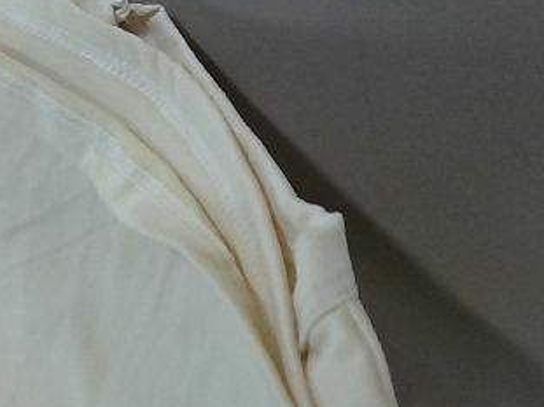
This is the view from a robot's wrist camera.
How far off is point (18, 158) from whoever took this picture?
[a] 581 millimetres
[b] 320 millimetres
b
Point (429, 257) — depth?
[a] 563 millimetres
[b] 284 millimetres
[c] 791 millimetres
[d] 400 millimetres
b
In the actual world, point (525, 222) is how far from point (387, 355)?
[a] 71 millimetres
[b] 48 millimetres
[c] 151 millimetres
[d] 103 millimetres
a
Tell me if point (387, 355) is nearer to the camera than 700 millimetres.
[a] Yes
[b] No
a
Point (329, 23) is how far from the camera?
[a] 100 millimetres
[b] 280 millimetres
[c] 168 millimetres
b
